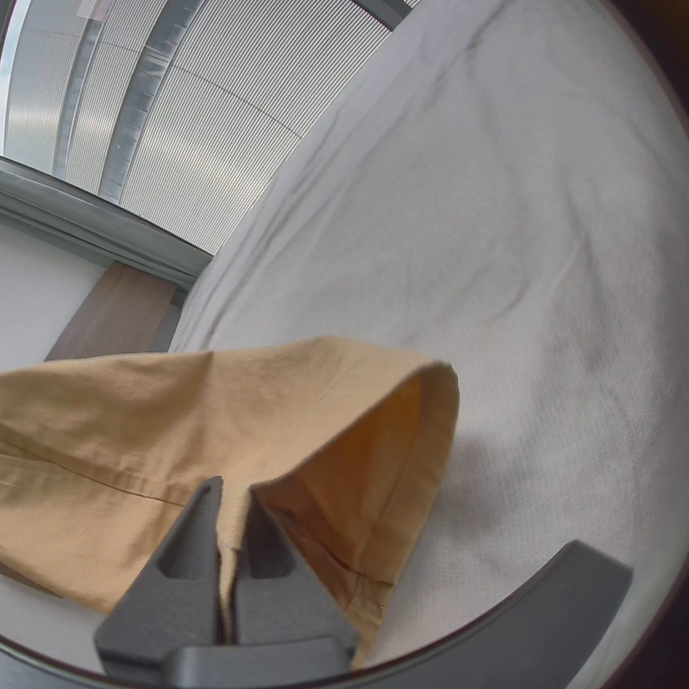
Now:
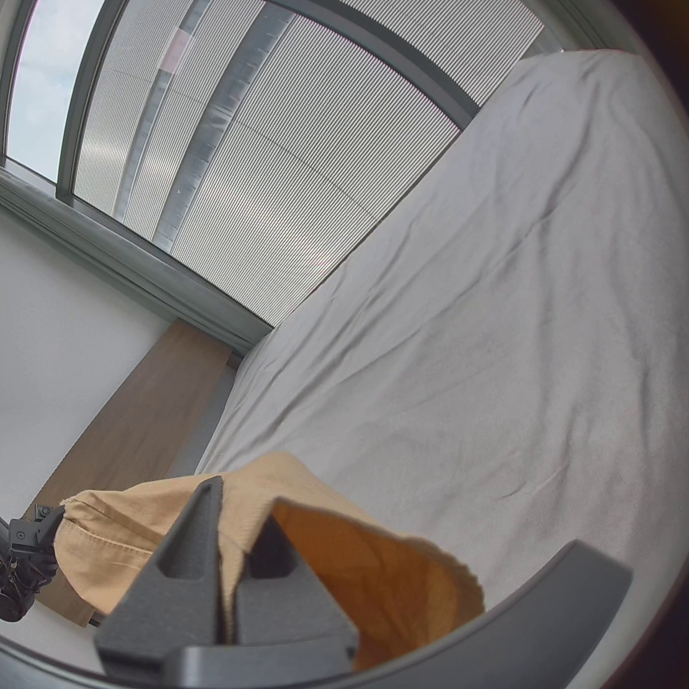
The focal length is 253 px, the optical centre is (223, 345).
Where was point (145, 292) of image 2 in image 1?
[77, 239]
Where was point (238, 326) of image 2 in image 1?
[179, 260]
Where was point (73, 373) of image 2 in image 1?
[10, 334]
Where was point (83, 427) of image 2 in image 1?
hidden
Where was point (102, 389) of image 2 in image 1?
[42, 345]
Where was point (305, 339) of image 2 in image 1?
[239, 250]
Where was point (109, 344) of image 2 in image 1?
[45, 299]
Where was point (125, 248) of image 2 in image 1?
[48, 195]
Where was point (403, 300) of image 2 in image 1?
[328, 169]
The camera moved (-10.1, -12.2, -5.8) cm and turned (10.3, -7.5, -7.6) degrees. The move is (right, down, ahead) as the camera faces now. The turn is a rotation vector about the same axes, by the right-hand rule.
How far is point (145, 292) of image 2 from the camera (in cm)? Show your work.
Same point in image 1: (77, 239)
Lens distortion: too large to triangulate
Estimated depth ~ 145.4 cm
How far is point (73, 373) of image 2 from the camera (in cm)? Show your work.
Same point in image 1: (10, 334)
Lens distortion: too large to triangulate
Estimated depth ~ 112.6 cm
